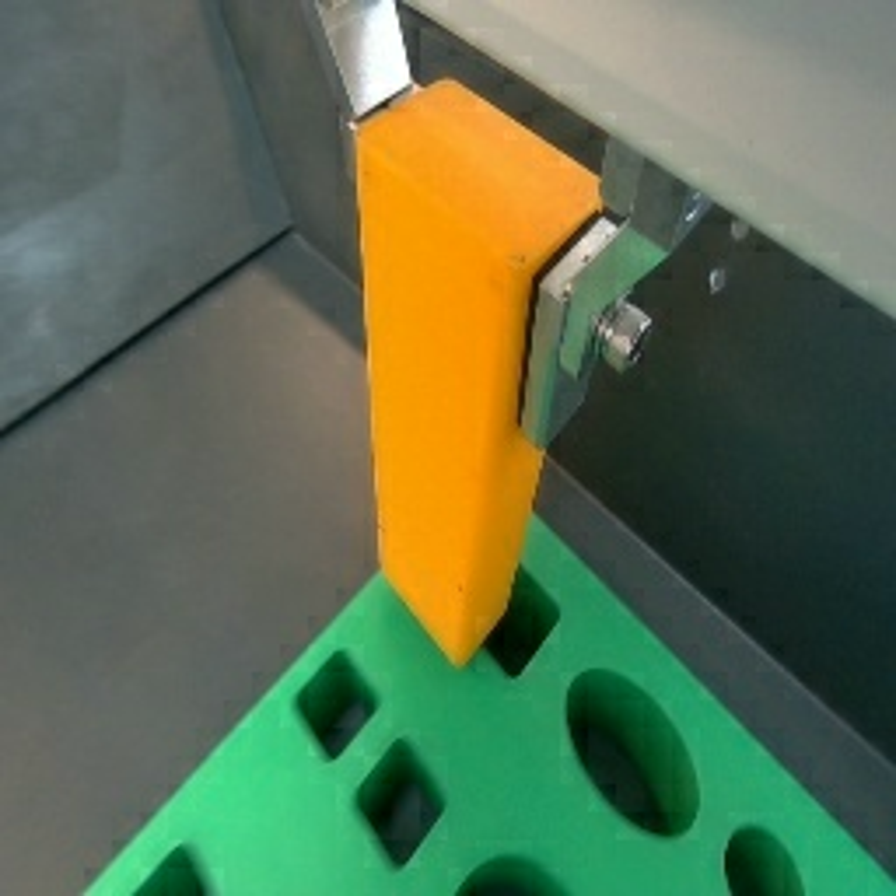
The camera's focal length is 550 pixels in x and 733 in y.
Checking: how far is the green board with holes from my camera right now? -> 219 millimetres
